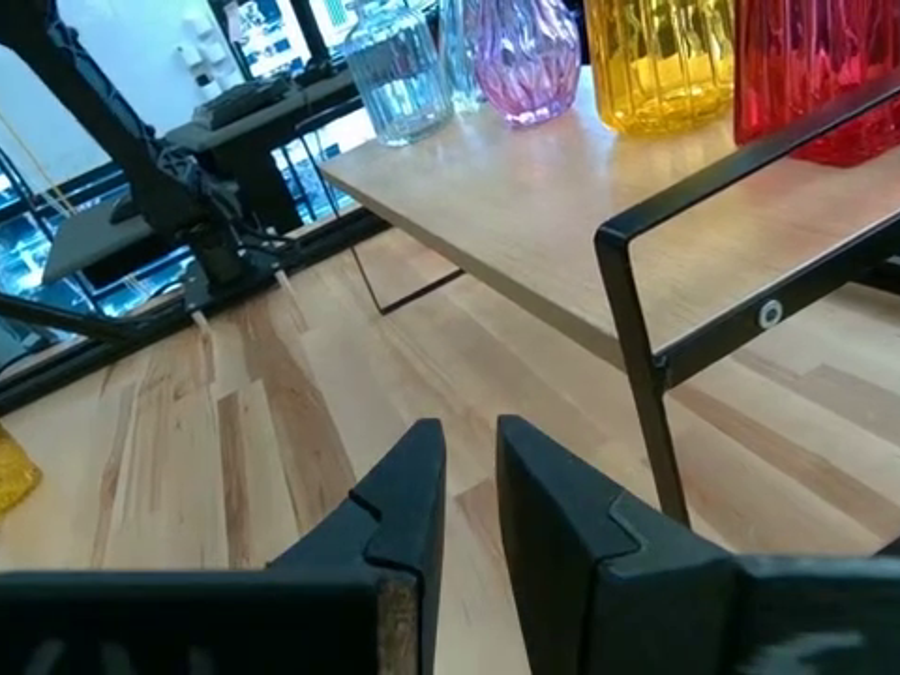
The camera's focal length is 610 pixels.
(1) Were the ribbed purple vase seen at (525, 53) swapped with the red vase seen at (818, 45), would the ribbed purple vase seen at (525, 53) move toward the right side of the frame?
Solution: yes
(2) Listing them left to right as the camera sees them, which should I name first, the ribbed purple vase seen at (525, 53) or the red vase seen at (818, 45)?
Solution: the ribbed purple vase
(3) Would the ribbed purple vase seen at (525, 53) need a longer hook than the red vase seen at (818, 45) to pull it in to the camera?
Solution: yes
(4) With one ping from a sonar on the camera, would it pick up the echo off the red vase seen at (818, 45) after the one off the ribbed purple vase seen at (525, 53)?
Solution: no
